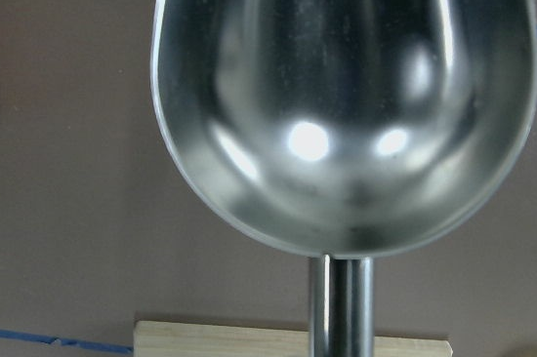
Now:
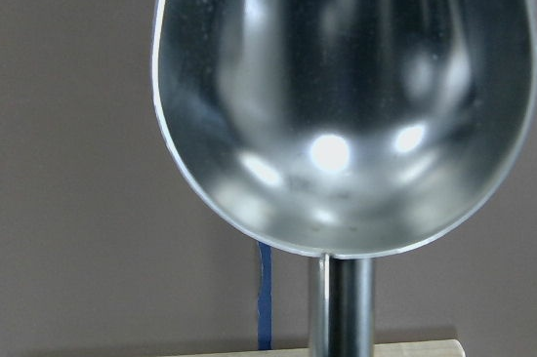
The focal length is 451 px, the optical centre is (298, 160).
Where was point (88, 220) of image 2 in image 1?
[222, 233]
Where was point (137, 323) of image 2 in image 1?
[239, 304]
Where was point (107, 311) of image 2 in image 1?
[220, 294]
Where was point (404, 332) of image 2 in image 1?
[418, 333]
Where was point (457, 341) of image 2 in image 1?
[447, 342]
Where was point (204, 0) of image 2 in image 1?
moved
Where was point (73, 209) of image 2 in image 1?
[213, 224]
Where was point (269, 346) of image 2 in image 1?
hidden
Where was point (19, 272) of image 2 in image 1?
[160, 259]
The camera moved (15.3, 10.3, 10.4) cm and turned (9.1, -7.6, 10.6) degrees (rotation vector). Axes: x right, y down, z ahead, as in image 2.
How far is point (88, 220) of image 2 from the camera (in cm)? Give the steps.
Same point in image 1: (222, 233)
Lens distortion: small
Corrected for the turn = (222, 233) rotated by (-9.1, 7.6, -10.6) degrees = (302, 315)
Disparity in x = 302 - 88 = 214 px
Pixels from centre = 302 - 298 = 4 px
Depth = (focal length · move right - pixels from centre · move ahead) / disparity = (451 · 15.3 - 4 · 10.4) / 214 = (6900.3 - 41.6) / 214 = 6858.7 / 214 = 32.0 cm
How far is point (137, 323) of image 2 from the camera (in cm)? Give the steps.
Same point in image 1: (239, 304)
Lens distortion: small
Corrected for the turn = (239, 304) rotated by (-9.1, 7.6, -10.6) degrees = (333, 390)
Disparity in x = 333 - 137 = 196 px
Pixels from centre = 333 - 298 = 35 px
Depth = (focal length · move right - pixels from centre · move ahead) / disparity = (451 · 15.3 - 35 · 10.4) / 196 = (6900.3 - 364) / 196 = 6536.3 / 196 = 33.3 cm
